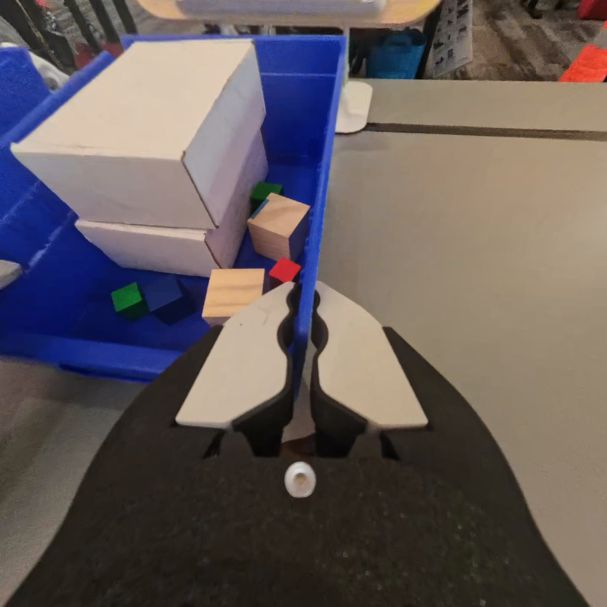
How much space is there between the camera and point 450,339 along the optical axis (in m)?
0.197

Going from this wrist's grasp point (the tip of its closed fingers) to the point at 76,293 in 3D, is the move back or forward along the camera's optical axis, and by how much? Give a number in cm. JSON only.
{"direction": "forward", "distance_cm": 6.4}

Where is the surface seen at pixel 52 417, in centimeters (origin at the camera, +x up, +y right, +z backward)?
(-8.0, -17.6, -17.9)

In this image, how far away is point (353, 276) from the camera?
0.760 ft

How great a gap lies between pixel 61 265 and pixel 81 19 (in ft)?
3.405

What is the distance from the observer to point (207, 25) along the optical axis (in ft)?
6.967

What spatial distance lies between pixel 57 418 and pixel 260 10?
40.4 cm

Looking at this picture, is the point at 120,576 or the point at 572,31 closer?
the point at 120,576

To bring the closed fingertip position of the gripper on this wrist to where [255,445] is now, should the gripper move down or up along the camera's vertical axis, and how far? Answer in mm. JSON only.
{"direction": "down", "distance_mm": 50}

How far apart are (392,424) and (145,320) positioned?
21.1 cm

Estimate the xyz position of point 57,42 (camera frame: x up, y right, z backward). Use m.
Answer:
(0.976, -0.919, -0.952)

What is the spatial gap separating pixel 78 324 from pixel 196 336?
0.326 feet

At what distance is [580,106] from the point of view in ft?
1.207

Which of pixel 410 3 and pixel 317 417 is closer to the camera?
pixel 317 417

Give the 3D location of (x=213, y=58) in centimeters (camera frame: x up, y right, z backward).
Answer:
(17.9, -6.6, -18.6)

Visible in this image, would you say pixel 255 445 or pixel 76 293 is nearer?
pixel 255 445

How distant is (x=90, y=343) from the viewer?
149 millimetres

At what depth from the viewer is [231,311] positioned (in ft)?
0.554

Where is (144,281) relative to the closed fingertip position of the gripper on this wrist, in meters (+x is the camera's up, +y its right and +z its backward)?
(0.010, -0.141, -0.084)

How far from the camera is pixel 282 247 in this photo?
0.212m

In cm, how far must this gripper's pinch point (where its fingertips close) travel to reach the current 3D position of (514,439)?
16.6

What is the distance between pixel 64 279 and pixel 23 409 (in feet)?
0.319

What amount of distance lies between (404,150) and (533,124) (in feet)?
0.623

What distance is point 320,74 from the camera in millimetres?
235

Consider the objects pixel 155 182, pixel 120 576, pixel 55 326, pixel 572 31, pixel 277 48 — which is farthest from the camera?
pixel 572 31

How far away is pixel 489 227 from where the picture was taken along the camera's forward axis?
0.839 ft

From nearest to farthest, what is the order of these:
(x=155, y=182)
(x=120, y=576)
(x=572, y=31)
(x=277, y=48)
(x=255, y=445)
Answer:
1. (x=120, y=576)
2. (x=255, y=445)
3. (x=155, y=182)
4. (x=277, y=48)
5. (x=572, y=31)
